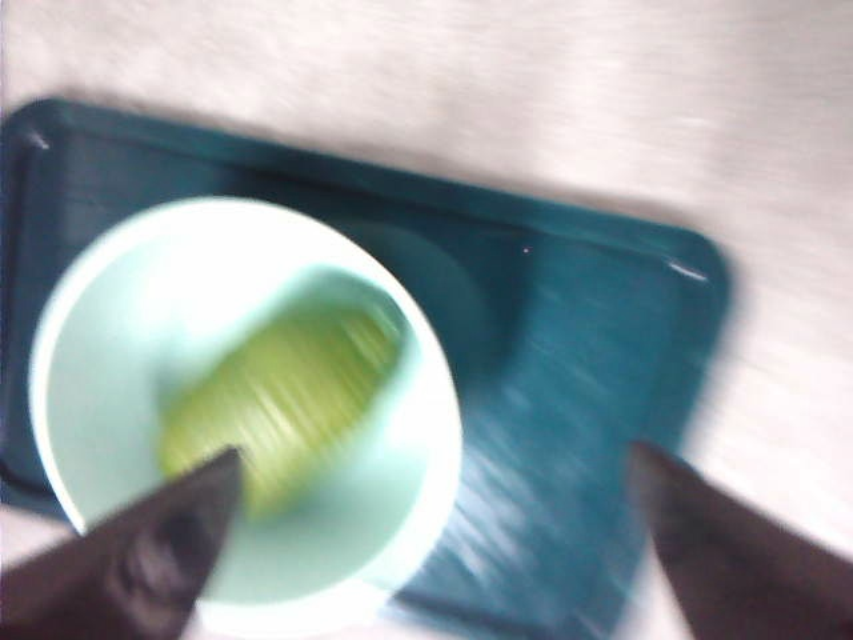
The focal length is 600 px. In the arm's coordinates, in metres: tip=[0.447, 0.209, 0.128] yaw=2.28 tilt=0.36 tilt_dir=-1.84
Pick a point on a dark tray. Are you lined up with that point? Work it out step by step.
Dark tray: pixel (576, 316)
Where the gripper would land: (489, 386)
Gap right in the image ≈ 0.029 m
Gap up in the image ≈ 0.026 m
Image right, in the arm's axes = (cos(yaw), sin(yaw)) = (cos(2.28), sin(2.28)) = (-0.651, 0.759)
Image up, in the arm's axes = (-sin(yaw), cos(yaw)) = (-0.759, -0.651)
Move = gap right × image right + gap up × image up = 0.029 × (-0.651, 0.759) + 0.026 × (-0.759, -0.651) = (-0.039, 0.005) m
New position = tip + move = (0.447, 0.209) + (-0.039, 0.005) = (0.408, 0.214) m
Length of the move = √((-0.039)² + 0.005²) = 0.039 m
Lined up (within 0.02 m)? 0.039 ≥ 0.02, so no
